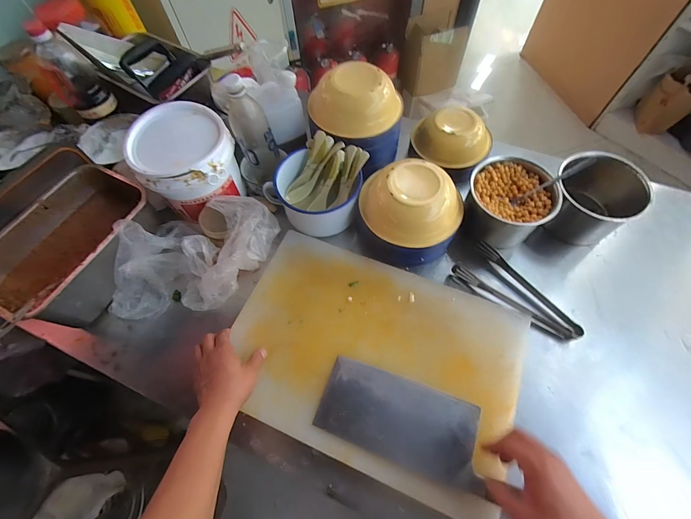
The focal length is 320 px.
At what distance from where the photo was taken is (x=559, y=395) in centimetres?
53.5

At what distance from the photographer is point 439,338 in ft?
1.813

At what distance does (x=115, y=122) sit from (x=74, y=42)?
6.37 inches

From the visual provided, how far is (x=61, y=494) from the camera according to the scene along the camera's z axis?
2.392 ft

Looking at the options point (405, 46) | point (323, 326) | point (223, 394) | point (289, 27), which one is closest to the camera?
point (223, 394)

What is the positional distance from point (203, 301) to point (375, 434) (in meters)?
0.367

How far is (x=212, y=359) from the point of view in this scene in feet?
1.526

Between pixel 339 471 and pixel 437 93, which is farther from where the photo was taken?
pixel 437 93

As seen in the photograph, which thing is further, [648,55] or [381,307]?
[648,55]

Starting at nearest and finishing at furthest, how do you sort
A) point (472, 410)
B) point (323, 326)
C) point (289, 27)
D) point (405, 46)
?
1. point (472, 410)
2. point (323, 326)
3. point (289, 27)
4. point (405, 46)

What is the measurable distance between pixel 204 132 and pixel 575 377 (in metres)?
0.782

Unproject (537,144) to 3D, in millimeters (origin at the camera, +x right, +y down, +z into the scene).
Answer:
(1123, -675, 1859)

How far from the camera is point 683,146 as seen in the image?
1.654 meters

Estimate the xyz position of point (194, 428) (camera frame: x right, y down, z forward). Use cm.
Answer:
(-18.6, 20.8, 39.0)

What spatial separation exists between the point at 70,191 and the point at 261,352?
0.459m

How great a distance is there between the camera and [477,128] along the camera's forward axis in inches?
26.48

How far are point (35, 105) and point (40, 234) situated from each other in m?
0.320

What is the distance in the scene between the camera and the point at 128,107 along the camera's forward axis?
2.394 ft

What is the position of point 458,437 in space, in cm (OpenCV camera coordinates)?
(15.9, 25.2, 44.9)

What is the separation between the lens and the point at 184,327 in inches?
22.84

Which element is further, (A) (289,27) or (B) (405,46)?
(B) (405,46)

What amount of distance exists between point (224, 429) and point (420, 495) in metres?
0.284

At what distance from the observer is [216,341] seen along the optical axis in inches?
19.60
